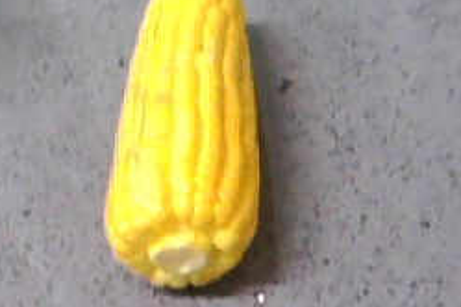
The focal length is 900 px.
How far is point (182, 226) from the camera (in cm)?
28.0
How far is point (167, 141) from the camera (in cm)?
29.5
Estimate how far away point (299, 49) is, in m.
0.396
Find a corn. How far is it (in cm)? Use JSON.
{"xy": [184, 191], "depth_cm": 28.1}
